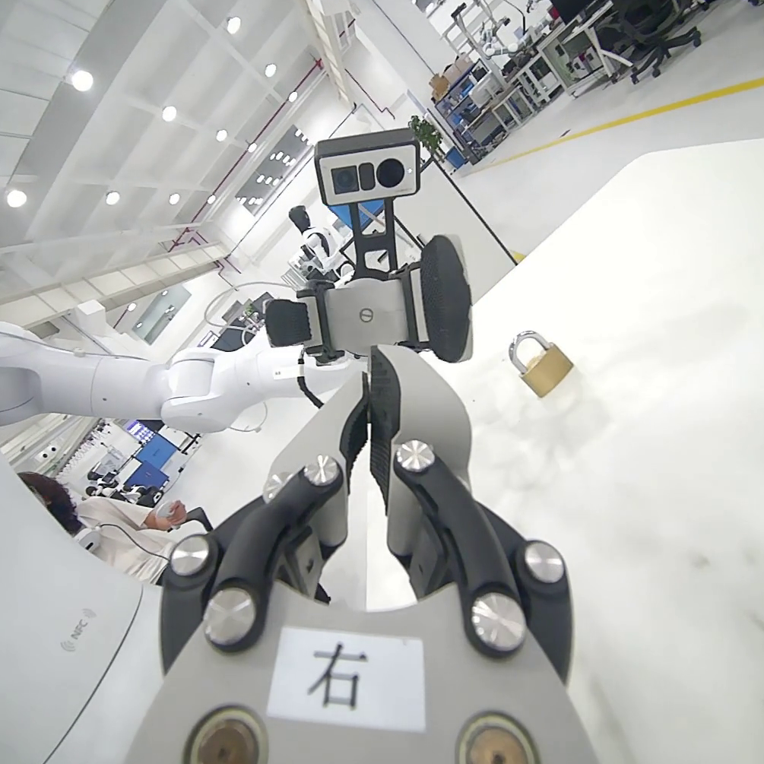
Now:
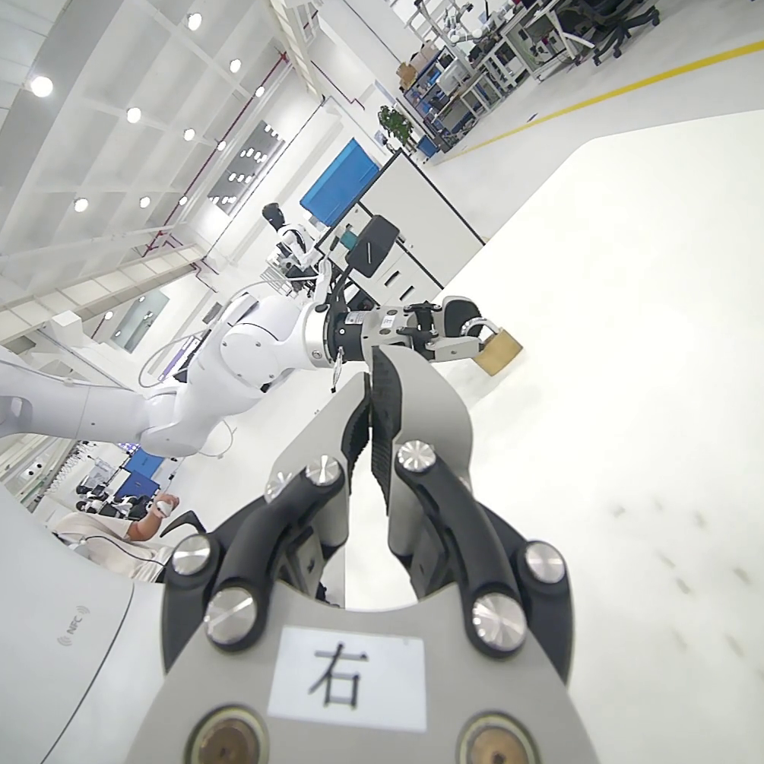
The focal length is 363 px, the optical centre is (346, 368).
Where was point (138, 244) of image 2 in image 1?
[165, 239]
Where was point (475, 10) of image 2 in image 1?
[512, 24]
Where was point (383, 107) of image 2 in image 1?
[414, 117]
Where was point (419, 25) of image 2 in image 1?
[454, 37]
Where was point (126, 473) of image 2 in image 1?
[137, 463]
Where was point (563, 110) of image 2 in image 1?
[599, 127]
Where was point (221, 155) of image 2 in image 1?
[251, 157]
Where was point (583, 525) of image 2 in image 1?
[650, 568]
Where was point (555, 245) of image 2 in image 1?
[608, 259]
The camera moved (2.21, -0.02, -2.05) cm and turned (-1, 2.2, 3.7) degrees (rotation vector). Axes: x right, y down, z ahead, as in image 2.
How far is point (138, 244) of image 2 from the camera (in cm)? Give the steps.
In image 1: (165, 239)
Lens distortion: small
Without the rotation = (165, 239) rotated by (1, -2.2, -3.7) degrees = (138, 242)
Shift in y = 242 − 244 = -2 px, too small to triangulate
Estimated depth ≈ 593.3 cm
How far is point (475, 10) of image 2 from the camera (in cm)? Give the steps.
In image 1: (512, 24)
Lens distortion: too large to triangulate
Estimated depth ≈ 457.4 cm
